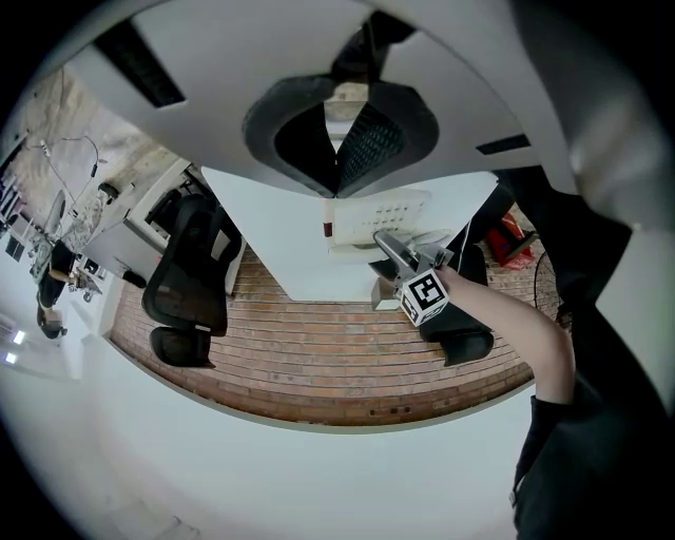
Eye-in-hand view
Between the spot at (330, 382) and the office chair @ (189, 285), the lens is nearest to the office chair @ (189, 285).
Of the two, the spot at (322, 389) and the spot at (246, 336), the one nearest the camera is the spot at (322, 389).
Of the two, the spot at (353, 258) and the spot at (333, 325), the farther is the spot at (333, 325).
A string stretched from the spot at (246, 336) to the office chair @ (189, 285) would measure 49.7 cm.
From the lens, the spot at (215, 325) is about 68.2 cm away.
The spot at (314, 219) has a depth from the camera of 37.6 cm.
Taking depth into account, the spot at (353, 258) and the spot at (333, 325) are 64.6 cm apart.
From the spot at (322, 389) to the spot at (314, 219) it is 85.6 cm.
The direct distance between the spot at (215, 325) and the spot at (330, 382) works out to 67.9 cm.
